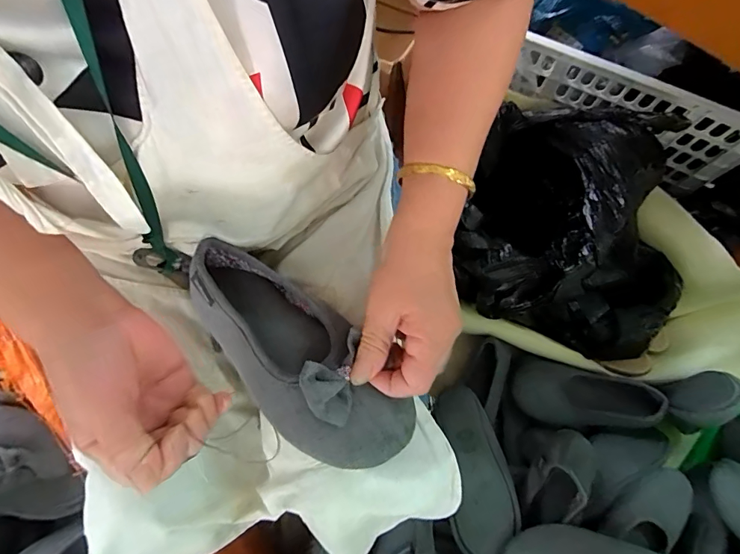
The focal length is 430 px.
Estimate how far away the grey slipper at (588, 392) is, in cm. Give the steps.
Edges: (511, 380), (663, 418)
True size parallel to the image plane ≈ 25.7 cm
Size in the image = √((663 − 511)² + (418 − 380)²) = 157 px
Distance = focal length × true size / size in the image = 430 × 25.7 / 157 = 70.4 cm
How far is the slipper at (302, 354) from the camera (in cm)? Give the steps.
Edges: (203, 240), (383, 463)
True size parallel to the image plane ≈ 23.1 cm
Size in the image = √((383 − 203)² + (463 − 240)²) = 287 px
Distance = focal length × true size / size in the image = 430 × 23.1 / 287 = 34.6 cm
